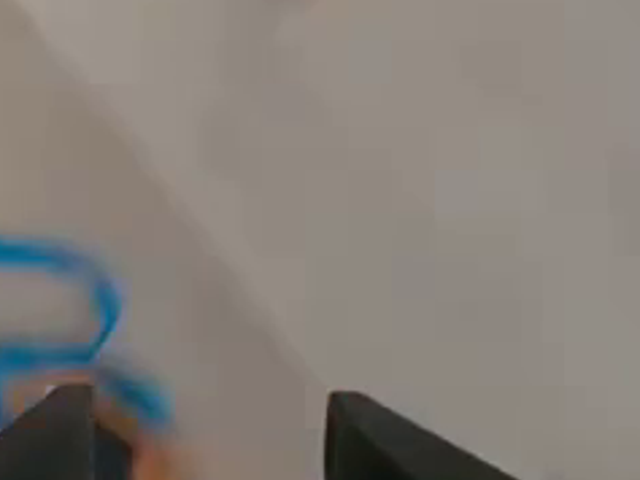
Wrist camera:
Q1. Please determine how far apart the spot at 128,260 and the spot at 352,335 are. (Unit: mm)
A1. Close to 65 mm.

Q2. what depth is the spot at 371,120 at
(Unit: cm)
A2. Close to 22 cm.

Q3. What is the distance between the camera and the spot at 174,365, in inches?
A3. Somewhere near 10 in.

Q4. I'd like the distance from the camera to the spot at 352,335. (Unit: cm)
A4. Somewhere near 25 cm.

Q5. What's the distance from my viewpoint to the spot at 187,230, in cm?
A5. It's 24 cm away.

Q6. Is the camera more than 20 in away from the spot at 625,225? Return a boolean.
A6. False

